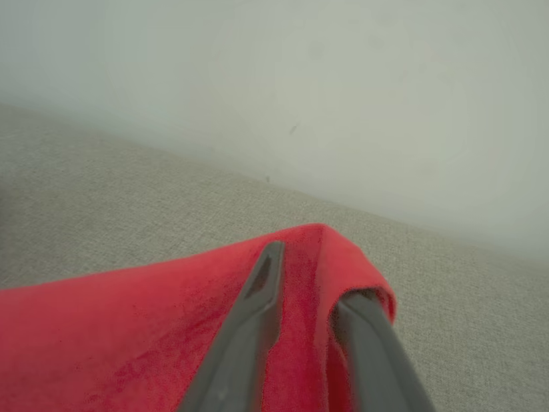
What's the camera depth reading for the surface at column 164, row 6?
42.5 centimeters

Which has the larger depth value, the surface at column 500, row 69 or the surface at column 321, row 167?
the surface at column 321, row 167

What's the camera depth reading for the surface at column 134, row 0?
43.5 centimeters

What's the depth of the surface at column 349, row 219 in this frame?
29.6 centimeters

